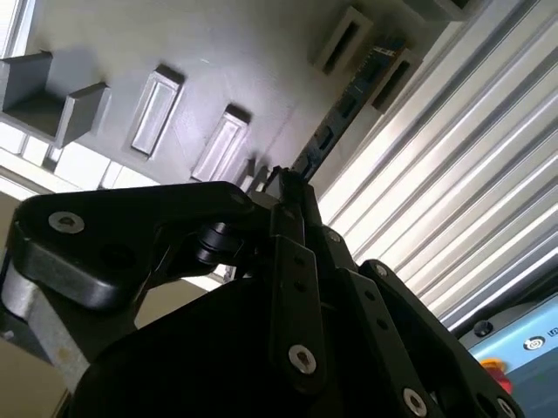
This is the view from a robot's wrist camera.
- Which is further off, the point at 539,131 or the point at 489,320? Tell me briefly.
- The point at 489,320, I'd say.
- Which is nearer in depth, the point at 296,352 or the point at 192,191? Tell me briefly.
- the point at 296,352
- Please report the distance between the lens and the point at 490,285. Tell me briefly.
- It's about 31.0 centimeters away.
